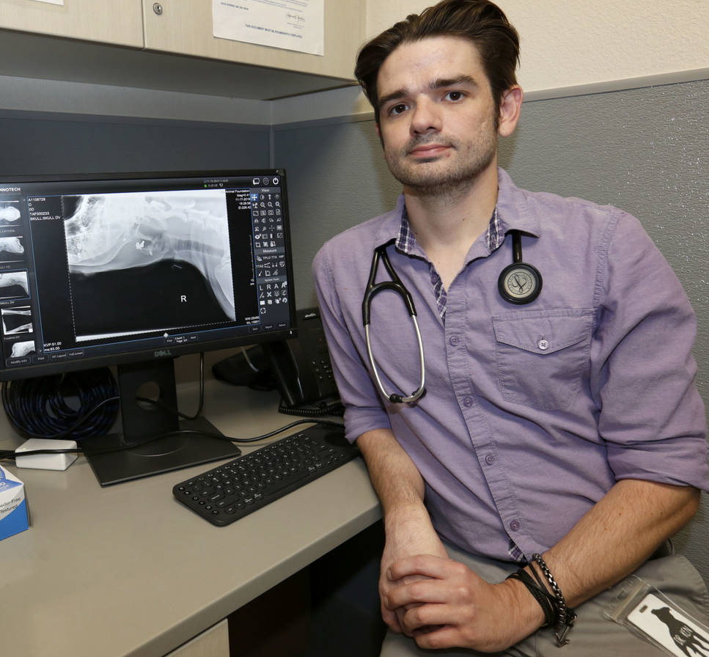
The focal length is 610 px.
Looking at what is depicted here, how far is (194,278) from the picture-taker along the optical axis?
1.08m

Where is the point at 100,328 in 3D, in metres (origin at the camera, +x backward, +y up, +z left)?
(-1.00, 0.00, 0.42)

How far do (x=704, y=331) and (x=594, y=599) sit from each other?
49cm

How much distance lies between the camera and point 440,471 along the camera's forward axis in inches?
40.1

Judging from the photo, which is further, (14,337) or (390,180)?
(390,180)

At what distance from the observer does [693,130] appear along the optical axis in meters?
0.99

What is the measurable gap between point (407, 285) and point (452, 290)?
9cm

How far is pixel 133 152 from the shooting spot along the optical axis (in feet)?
4.49

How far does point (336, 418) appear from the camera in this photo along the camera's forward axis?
1.26 m

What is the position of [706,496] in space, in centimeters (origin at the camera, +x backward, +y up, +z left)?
(-108, -30, -63)

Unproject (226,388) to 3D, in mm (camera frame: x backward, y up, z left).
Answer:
(-1423, -140, 299)

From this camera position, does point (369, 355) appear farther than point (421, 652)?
Yes

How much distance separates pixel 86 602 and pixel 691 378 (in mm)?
849

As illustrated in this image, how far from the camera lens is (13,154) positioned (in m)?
1.17

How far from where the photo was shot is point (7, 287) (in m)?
0.93

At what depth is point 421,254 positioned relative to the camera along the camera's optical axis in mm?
1021

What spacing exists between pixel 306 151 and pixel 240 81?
294 millimetres

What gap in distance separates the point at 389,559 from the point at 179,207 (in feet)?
2.22

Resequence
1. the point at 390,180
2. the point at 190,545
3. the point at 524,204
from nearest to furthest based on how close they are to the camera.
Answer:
the point at 190,545 → the point at 524,204 → the point at 390,180

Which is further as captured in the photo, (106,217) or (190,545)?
(106,217)

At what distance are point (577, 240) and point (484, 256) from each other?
0.46 feet

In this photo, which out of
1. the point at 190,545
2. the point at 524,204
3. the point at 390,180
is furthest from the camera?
the point at 390,180

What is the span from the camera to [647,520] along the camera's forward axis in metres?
0.86
